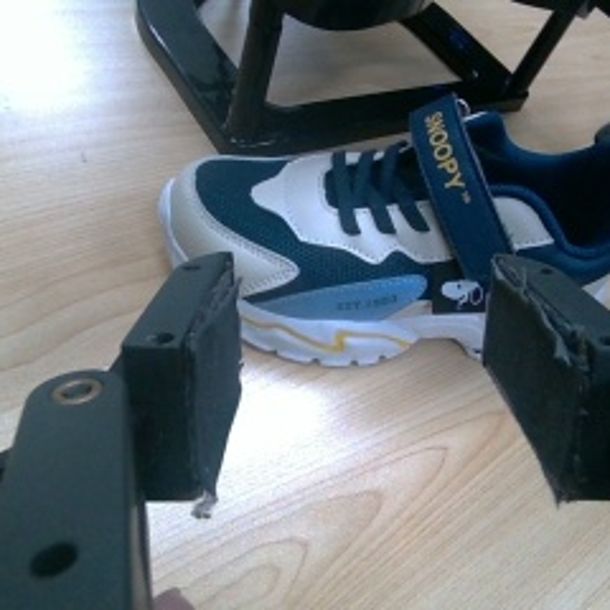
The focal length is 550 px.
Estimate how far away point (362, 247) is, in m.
0.216
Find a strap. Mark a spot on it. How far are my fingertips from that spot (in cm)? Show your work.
Where the fingertips would meet: pixel (351, 281), depth ~ 10.8 cm
Strap: pixel (461, 196), depth ~ 20.7 cm
Forward = object depth - fingertip depth = 20.7 - 10.8 = 9.9 cm
Right of the fingertips ~ 4.5 cm
Down from the fingertips ~ -3.6 cm
Straight-line distance = sqrt(forward**2 + right**2 + down**2) = sqrt(9.9**2 + 4.5**2 + (-3.6)**2) = 11.5 cm
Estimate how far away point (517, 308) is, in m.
0.098
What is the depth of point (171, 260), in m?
0.240
